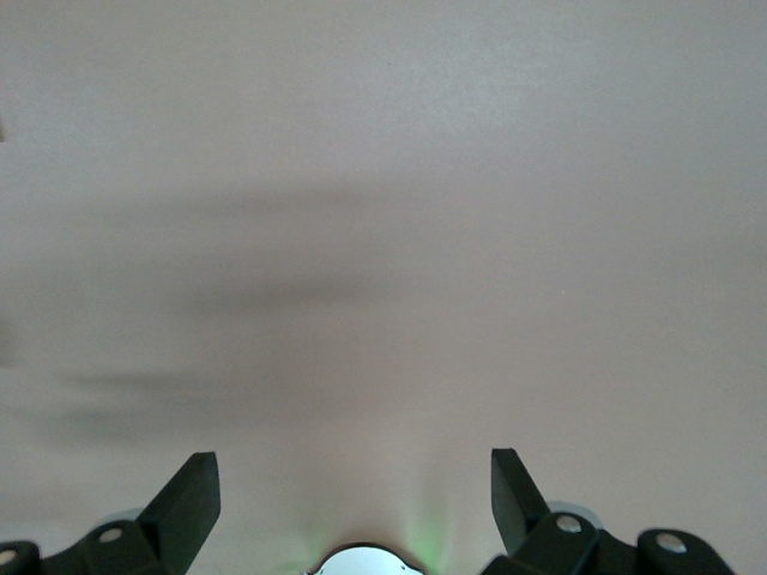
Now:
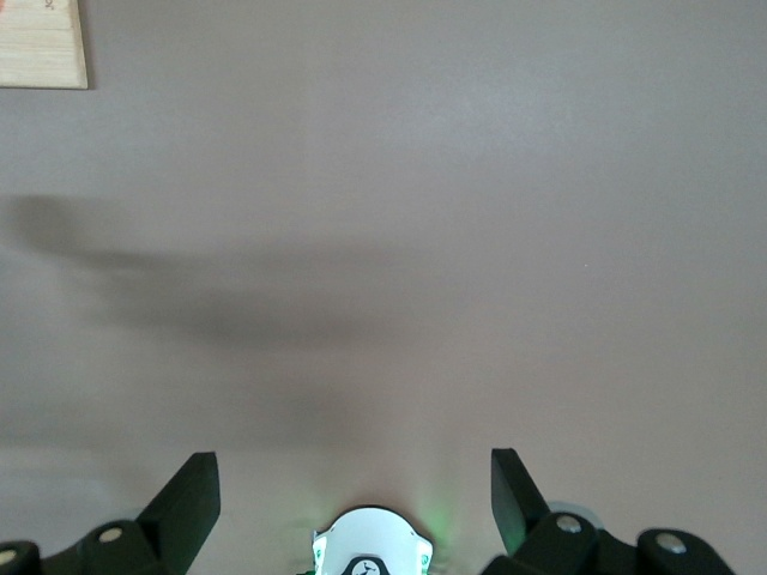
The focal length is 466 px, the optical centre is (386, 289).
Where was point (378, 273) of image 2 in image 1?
[344, 316]
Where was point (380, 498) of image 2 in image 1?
[368, 535]
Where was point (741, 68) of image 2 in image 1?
[715, 74]
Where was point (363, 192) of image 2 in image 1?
[320, 232]
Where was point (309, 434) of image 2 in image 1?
[289, 480]
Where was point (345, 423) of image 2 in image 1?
[325, 467]
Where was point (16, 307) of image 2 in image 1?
out of view
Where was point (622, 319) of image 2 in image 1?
[603, 341]
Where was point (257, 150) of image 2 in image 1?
[197, 196]
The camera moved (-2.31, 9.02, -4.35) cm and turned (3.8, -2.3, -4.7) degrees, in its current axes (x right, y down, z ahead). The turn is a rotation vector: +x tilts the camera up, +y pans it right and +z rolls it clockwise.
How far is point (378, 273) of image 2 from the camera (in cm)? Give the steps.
Match in image 1: (344, 316)
Lens distortion: small
With the camera's turn undone = (344, 316) rotated by (-3.8, 2.3, 4.7) degrees = (359, 344)
Disparity in y = 344 − 273 = 71 px
Pixels from centre = 344 − 289 = 55 px
Depth = (focal length × move down − pixels from centre × move ahead) ÷ disparity = (466 × 9.02 − 55 × (-4.35)) ÷ 71 = (4203.32 − (-239.25)) ÷ 71 = 4442.57 ÷ 71 = 62.6 cm
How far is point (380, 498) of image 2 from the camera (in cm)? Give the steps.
Match in image 1: (368, 535)
Lens distortion: small
With the camera's turn undone = (368, 535) rotated by (-3.8, 2.3, 4.7) degrees = (364, 574)
Disparity in y = 574 − 498 = 76 px
Pixels from centre = 574 − 289 = 285 px
Depth = (focal length × move down − pixels from centre × move ahead) ÷ disparity = (466 × 9.02 − 285 × (-4.35)) ÷ 76 = (4203.32 − (-1239.75)) ÷ 76 = 5443.07 ÷ 76 = 71.6 cm
